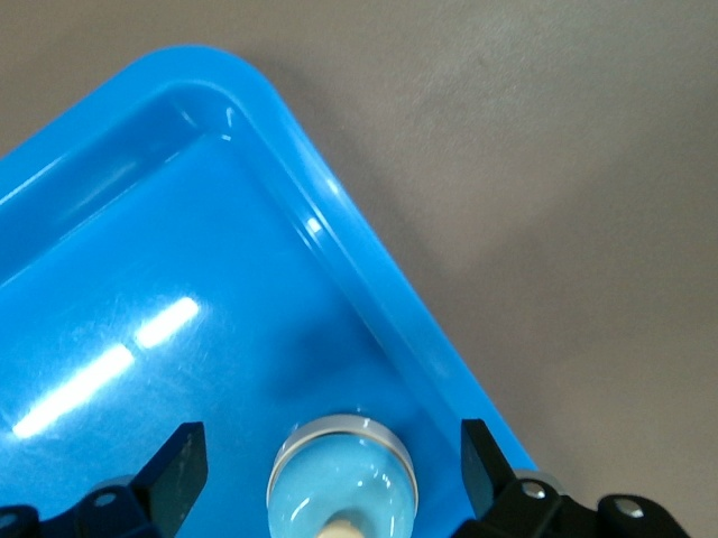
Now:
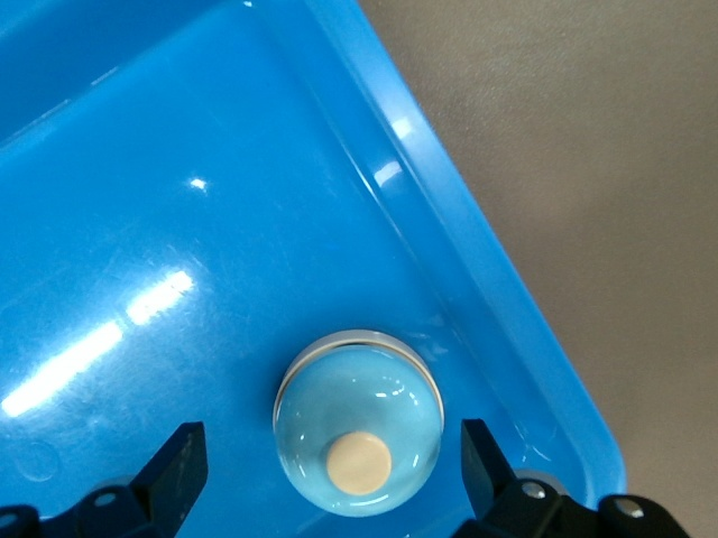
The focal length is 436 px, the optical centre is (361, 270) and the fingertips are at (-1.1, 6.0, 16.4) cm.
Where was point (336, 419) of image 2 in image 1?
[323, 507]
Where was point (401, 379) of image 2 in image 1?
[375, 464]
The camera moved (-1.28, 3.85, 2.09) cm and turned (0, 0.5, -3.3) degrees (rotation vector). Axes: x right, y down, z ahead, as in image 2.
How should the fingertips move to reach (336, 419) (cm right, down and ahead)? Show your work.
Match in image 1: (323, 507)
Lens distortion: small
Without the rotation = (323, 507) rotated by (0, -0.5, 3.3) degrees = (306, 505)
Disparity in y = 505 − 419 = 86 px
Pixels from centre = 505 − 270 = 235 px
Depth = (focal length × move down − pixels from centre × move ahead) / disparity = (436 × 3.85 − 235 × 2.09) / 86 = (1678.6 − 491.15) / 86 = 1187.45 / 86 = 13.8 cm
Right of the camera = (x − centre x) × depth / focal length = (336 − 361) × 13.8 / 436 = -0.8 cm
Down from the camera = (y − centre y) × depth / focal length = (419 − 270) × 13.8 / 436 = 4.7 cm
From the fingertips = (right, down, depth) − fingertips = (-0.8, 4.7, 13.8) − (-1.1, 6.0, 16.4) = (0.3, -1.3, -2.6) cm
Is that point where the fingertips would close? maybe
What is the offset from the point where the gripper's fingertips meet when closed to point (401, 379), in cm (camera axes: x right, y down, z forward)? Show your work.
Match in image 1: (375, 464)
Lens distortion: small
Without the rotation = (375, 464) rotated by (0, -0.5, 3.3) degrees = (360, 464)
Disparity in y = 464 − 379 = 85 px
Pixels from centre = 464 − 270 = 194 px
Depth = (focal length × move down − pixels from centre × move ahead) / disparity = (436 × 3.85 − 194 × 2.09) / 85 = (1678.6 − 405.46) / 85 = 1273.14 / 85 = 15.0 cm
Right of the camera = (x − centre x) × depth / focal length = (401 − 361) × 15.0 / 436 = 1.4 cm
Down from the camera = (y − centre y) × depth / focal length = (379 − 270) × 15.0 / 436 = 3.8 cm
From the fingertips = (right, down, depth) − fingertips = (1.4, 3.8, 15.0) − (-1.1, 6.0, 16.4) = (2.5, -2.2, -1.4) cm
Is that point where the fingertips would close? no
